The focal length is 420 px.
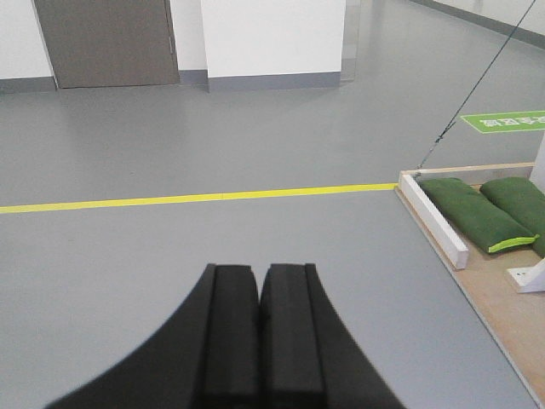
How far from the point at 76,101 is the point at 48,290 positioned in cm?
197.5

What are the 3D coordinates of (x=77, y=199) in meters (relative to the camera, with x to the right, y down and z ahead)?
(-0.808, 0.062, 1.875)

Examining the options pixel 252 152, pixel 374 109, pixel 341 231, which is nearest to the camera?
pixel 341 231

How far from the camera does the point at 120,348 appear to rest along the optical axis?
1.176 meters

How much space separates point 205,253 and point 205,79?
204.3 cm

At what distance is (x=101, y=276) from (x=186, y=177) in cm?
69.1

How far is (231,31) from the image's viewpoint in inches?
112.84

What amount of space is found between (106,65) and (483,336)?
2995mm

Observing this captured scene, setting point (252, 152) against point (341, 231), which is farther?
point (252, 152)

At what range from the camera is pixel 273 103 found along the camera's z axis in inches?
111.09

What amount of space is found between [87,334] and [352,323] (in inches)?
30.02

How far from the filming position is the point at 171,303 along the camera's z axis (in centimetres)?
130.1

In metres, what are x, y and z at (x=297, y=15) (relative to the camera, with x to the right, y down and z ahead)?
(0.245, -1.139, 2.836)

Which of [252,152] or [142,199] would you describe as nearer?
[142,199]

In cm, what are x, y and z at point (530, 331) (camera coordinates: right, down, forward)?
(73.5, 39.8, 115.1)

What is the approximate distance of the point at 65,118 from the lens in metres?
2.734

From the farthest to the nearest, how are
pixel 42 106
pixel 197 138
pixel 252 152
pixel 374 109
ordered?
pixel 42 106 > pixel 374 109 > pixel 197 138 > pixel 252 152

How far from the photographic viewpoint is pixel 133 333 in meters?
1.221

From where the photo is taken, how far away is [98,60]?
316.4cm

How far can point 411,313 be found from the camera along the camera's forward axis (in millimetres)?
1238

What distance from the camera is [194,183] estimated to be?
195.4cm

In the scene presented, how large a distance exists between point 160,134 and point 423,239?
1.576 m

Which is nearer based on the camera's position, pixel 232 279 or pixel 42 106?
pixel 232 279
